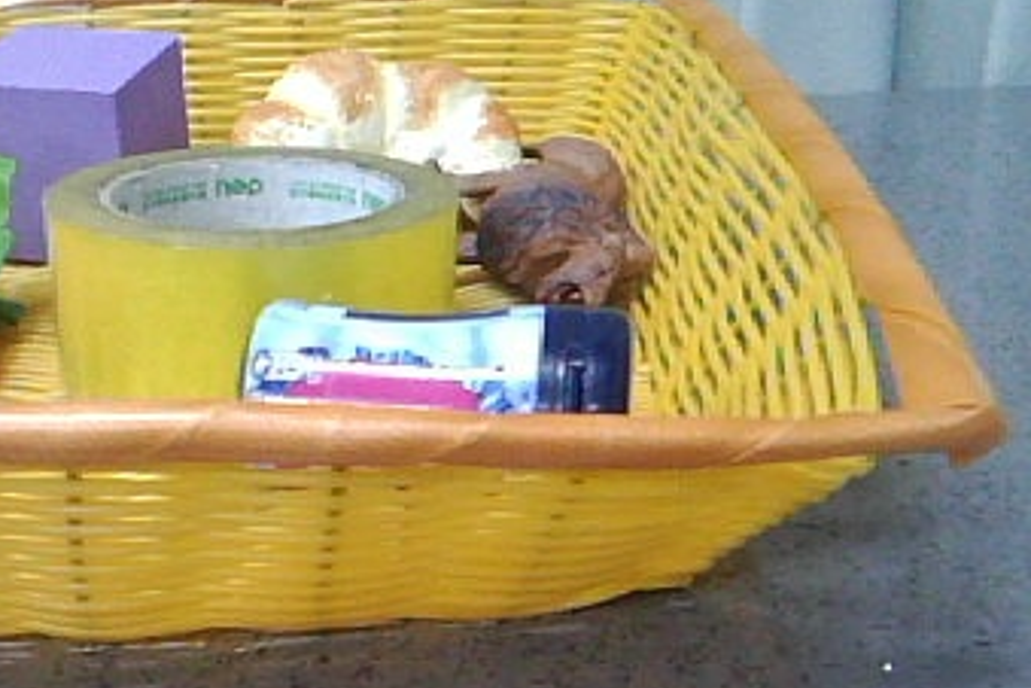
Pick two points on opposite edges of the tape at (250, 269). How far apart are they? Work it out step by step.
True size ≈ 10.1 cm
Edge pixels: (56, 280), (454, 257)
Size in the image = √((454 − 56)² + (280 − 257)²) = 399 px
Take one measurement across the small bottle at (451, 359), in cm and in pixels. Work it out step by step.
True size ≈ 7.7 cm
Edge pixels: (248, 357), (631, 362)
Size in the image = √((631 − 248)² + (362 − 357)²) = 383 px
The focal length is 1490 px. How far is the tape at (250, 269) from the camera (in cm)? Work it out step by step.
Distance from the camera = focal length × true size / size in the image = 1490 × 10.1 / 399 = 37.7 cm
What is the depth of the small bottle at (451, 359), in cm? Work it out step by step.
Distance from the camera = focal length × true size / size in the image = 1490 × 7.7 / 383 = 30.0 cm
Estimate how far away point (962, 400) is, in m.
0.244
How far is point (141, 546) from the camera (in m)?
0.268
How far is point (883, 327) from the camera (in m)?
0.280
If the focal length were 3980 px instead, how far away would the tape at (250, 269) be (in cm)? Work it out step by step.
Distance from the camera = focal length × true size / size in the image = 3980 × 10.1 / 399 = 100.7 cm
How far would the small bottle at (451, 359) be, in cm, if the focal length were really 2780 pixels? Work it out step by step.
Distance from the camera = focal length × true size / size in the image = 2780 × 7.7 / 383 = 55.9 cm
